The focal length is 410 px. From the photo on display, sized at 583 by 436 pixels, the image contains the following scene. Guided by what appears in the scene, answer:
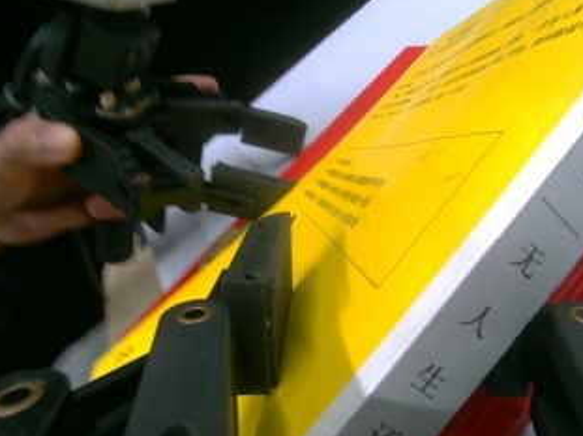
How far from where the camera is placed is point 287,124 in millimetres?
258

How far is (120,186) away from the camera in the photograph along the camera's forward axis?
18.7 cm

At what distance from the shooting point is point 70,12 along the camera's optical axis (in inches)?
7.14

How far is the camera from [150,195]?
180mm

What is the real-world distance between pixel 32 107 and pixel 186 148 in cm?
7.9

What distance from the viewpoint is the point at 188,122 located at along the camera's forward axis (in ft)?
0.80

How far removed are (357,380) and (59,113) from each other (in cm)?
18.6

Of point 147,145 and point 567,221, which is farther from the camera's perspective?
point 147,145

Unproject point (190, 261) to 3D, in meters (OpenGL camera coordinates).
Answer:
(-0.062, -0.027, -0.258)

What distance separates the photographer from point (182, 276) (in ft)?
0.76

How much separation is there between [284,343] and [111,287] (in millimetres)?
293

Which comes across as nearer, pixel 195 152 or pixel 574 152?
pixel 574 152

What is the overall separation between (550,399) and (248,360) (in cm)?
5.2

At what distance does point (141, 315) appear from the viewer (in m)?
0.28

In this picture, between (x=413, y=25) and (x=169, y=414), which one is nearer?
(x=169, y=414)

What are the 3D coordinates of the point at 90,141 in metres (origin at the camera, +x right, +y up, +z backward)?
(-0.088, 0.034, -0.188)

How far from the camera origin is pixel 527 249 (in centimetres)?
7.2
